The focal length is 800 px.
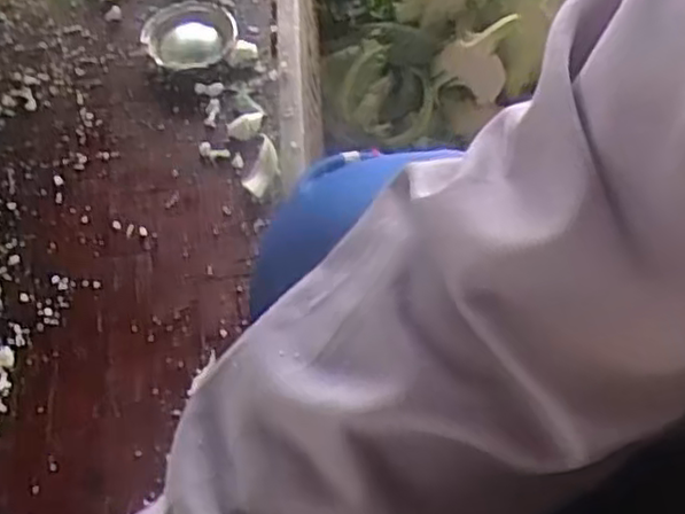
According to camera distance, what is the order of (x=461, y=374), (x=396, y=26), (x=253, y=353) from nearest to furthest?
1. (x=461, y=374)
2. (x=253, y=353)
3. (x=396, y=26)

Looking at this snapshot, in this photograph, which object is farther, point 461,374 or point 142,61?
point 142,61

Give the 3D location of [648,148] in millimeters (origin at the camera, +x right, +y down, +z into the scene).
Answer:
(89, -32, 234)

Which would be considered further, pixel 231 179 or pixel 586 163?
pixel 231 179

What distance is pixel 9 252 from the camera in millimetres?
513

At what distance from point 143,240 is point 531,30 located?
44.6 centimetres

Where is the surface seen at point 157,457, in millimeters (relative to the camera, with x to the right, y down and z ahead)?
(-103, 112, 445)

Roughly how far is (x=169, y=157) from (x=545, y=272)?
35.6cm

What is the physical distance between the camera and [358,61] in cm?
78.3

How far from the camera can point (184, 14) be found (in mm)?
606

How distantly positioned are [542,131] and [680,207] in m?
0.05

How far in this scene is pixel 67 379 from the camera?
0.47 metres

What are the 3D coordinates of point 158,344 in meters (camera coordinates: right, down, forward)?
(-0.111, 0.053, 0.479)

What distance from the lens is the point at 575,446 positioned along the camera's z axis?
0.28 meters

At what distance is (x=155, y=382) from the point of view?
1.527 feet

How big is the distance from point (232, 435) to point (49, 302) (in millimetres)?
235

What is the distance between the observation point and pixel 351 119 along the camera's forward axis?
809mm

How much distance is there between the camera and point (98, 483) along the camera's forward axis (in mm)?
440

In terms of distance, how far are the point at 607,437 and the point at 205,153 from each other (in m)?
0.36

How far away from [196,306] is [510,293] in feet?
0.89

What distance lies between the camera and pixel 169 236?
1.690 feet

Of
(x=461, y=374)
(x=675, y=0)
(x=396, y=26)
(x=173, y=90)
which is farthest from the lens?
(x=396, y=26)

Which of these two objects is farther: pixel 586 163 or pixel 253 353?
pixel 253 353
